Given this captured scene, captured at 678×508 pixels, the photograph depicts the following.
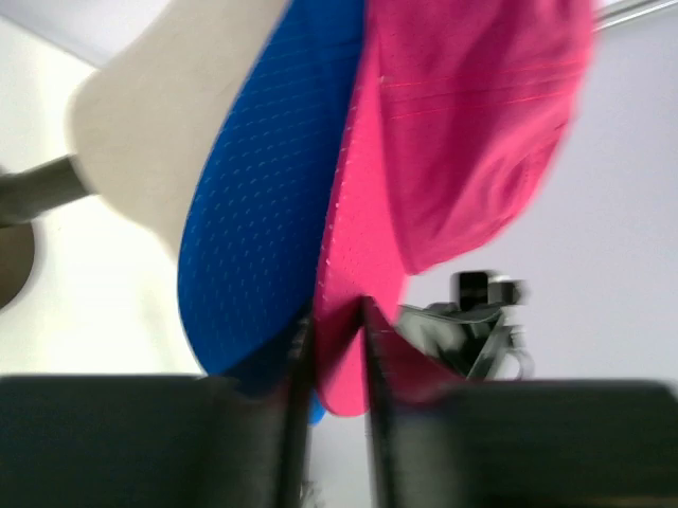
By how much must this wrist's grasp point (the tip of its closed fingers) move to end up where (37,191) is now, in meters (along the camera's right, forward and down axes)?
(-0.197, 0.118, -0.061)

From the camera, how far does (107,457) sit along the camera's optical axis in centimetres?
3.0

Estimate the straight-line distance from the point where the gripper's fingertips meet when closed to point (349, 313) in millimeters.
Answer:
18

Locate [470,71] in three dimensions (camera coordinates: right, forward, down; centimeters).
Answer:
(4.1, 13.3, -6.0)

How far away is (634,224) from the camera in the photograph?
699 mm

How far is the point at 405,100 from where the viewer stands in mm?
138

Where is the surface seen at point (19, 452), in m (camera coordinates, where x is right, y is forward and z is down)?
(-0.024, 0.031, 0.015)

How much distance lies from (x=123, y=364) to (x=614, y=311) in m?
0.754

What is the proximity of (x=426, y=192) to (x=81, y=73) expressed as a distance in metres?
0.533

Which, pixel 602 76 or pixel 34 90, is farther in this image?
pixel 602 76

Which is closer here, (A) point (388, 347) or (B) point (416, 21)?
(A) point (388, 347)

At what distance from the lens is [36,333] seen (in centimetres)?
37.8

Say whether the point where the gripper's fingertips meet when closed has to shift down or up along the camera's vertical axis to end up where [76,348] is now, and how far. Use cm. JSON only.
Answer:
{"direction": "down", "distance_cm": 7.4}

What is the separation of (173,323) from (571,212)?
677 mm

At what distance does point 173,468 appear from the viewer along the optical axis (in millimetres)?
30

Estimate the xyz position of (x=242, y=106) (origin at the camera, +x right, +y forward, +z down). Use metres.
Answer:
(-0.033, 0.135, -0.049)

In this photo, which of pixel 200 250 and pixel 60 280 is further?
pixel 60 280

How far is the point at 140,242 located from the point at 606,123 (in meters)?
0.774

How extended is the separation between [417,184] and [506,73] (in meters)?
0.046

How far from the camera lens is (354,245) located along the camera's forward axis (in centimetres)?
13.0

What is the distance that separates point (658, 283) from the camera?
2.253 ft

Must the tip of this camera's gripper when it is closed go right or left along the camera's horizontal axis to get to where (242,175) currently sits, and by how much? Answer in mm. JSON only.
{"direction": "left", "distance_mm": 32}

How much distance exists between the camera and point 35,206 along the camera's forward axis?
0.920ft

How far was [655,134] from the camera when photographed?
694 millimetres

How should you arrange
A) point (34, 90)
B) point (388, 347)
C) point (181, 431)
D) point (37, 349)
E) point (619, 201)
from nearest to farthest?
point (181, 431), point (388, 347), point (37, 349), point (34, 90), point (619, 201)

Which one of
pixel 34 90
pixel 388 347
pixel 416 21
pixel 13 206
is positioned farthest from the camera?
pixel 34 90

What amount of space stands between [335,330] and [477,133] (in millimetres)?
82
